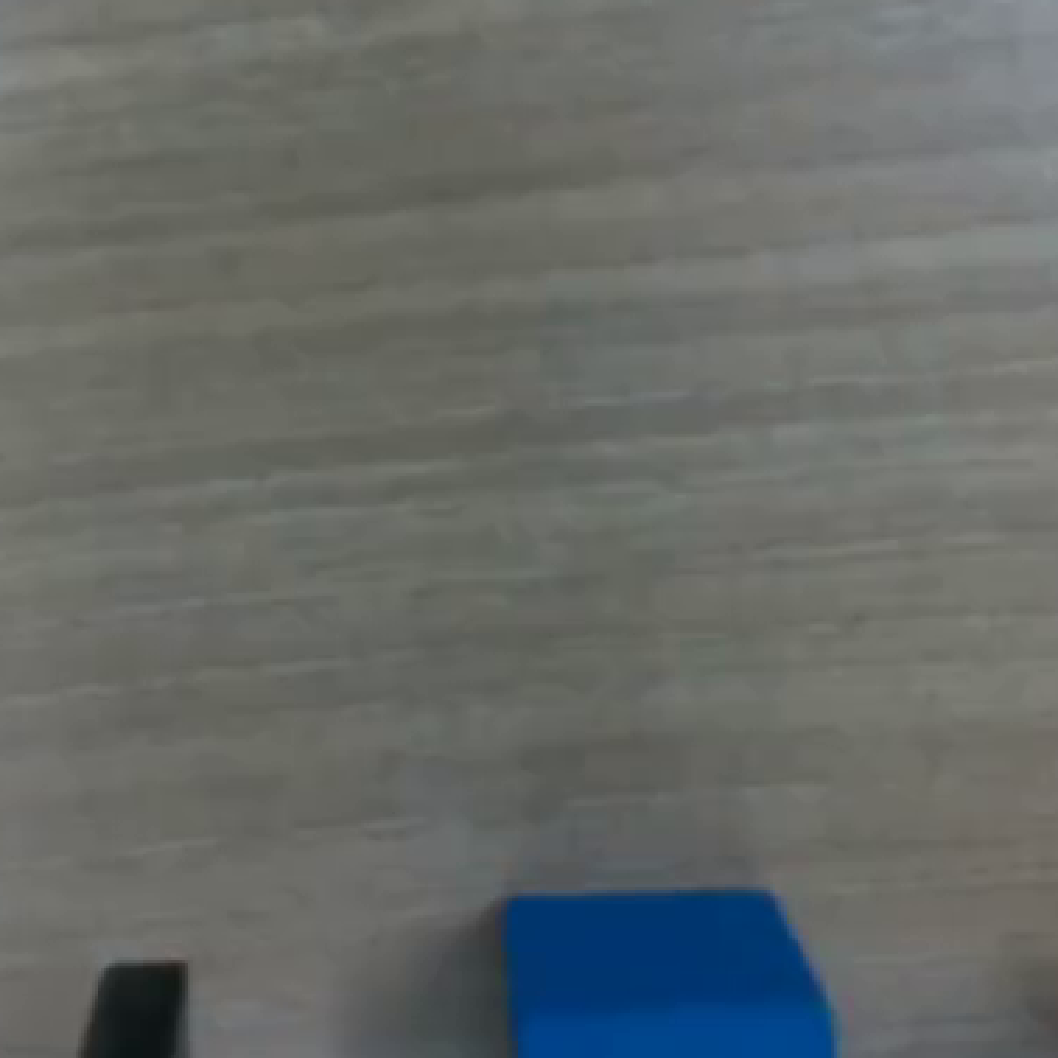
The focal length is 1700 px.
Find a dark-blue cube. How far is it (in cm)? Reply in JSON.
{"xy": [687, 986], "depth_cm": 14.3}
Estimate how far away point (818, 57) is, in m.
0.155
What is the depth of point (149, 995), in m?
0.138
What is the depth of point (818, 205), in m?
0.156
